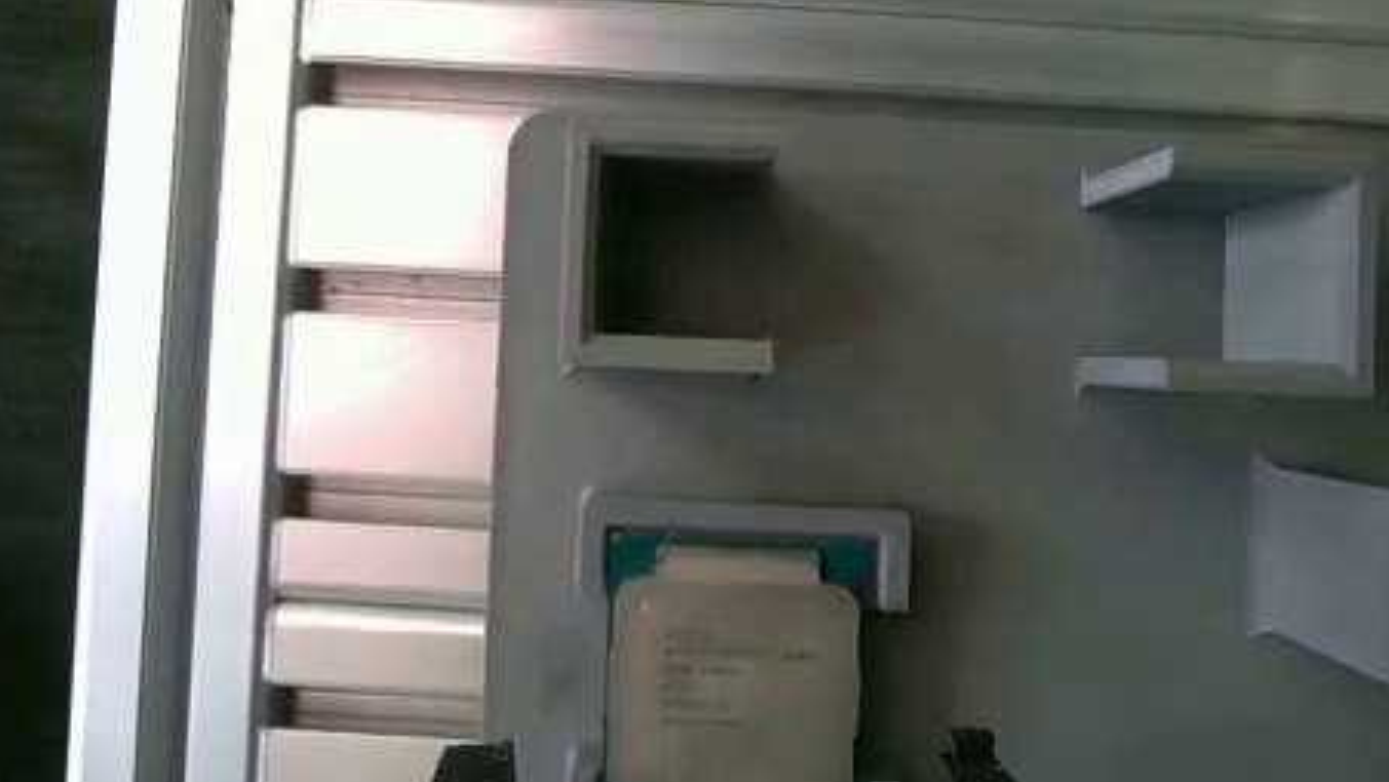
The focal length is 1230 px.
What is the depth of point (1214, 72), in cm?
23.5
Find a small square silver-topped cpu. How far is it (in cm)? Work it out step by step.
Position in the image: (734, 651)
Opposite edges: (611, 684), (857, 692)
Span in the image = √((857 − 611)² + (692 − 684)²) = 246 px
Real span ≈ 4.3 cm
Distance = focal length × real span ÷ span in the image = 1230 × 4.3 ÷ 246 = 21.5 cm
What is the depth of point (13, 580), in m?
1.08
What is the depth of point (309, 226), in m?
0.24
